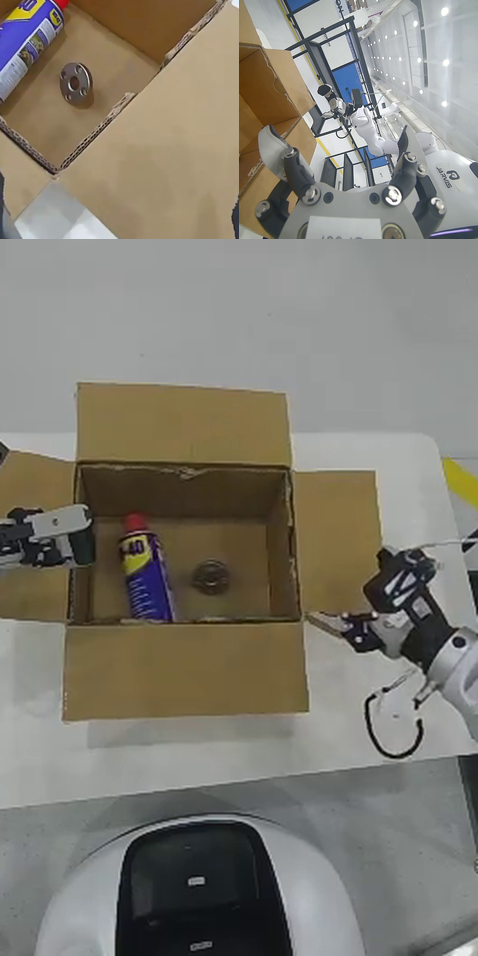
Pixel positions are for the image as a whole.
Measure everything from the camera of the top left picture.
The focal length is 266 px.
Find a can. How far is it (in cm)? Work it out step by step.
Location: (16, 44)
Edges: (1, 23), (38, 56)
Span in the image = sqrt((38 - 1)^2 + (56 - 23)^2) = 50 px
Real span: about 6.3 cm
Depth = focal length * real span / span in the image = 266 * 6.3 / 50 = 33.5 cm
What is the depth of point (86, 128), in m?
0.366
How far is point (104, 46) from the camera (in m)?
0.416
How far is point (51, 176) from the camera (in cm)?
18.9
